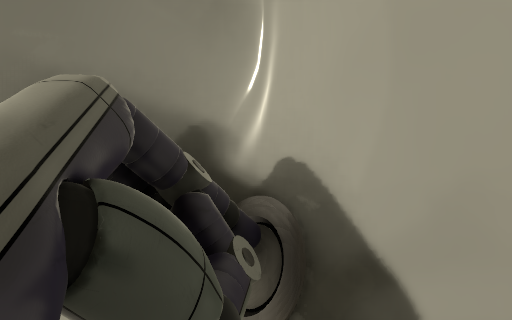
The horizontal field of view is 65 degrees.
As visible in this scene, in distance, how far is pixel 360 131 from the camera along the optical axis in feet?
0.499

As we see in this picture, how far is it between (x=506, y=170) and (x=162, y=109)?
145mm

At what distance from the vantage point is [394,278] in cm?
12.7

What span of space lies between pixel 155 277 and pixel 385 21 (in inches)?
4.74

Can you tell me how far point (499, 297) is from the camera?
0.336 ft

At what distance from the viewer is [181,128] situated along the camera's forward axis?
0.656 ft

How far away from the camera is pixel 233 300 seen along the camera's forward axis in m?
0.113

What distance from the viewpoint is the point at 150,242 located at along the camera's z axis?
8.3 centimetres

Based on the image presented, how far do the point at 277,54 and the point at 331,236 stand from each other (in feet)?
0.293

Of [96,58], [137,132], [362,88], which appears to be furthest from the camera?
[96,58]

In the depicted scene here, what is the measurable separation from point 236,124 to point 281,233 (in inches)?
2.38

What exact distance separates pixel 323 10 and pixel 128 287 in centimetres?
13.8

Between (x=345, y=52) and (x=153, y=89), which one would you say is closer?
(x=345, y=52)

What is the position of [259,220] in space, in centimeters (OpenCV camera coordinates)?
(0.2, 2.7, 18.3)

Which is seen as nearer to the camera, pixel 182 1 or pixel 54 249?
pixel 54 249

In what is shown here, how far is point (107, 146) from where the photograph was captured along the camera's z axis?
102mm

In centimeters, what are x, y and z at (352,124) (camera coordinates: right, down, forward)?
(3.7, -1.4, 15.6)

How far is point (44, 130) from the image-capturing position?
84 mm

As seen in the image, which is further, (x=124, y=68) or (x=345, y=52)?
(x=124, y=68)

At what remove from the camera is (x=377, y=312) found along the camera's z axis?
5.05 inches

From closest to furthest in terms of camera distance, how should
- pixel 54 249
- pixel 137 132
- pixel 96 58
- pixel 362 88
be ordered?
pixel 54 249
pixel 137 132
pixel 362 88
pixel 96 58

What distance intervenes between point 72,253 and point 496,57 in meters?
0.119

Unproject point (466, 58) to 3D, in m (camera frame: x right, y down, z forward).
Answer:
(0.064, -0.031, 0.123)
